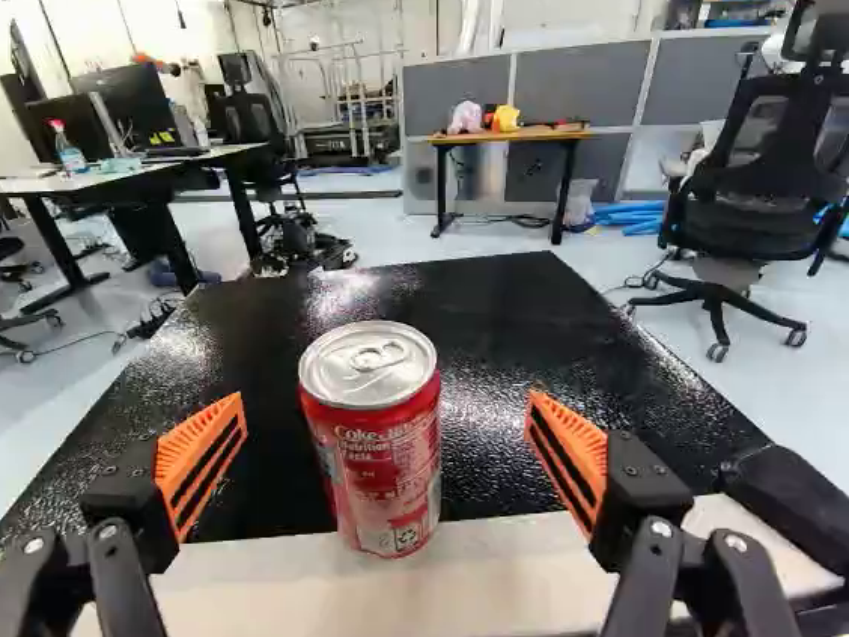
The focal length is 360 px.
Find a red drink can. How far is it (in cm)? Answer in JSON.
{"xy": [389, 460], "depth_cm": 13.5}
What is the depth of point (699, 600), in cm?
10.4
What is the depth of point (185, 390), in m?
0.296
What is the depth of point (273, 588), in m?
0.168
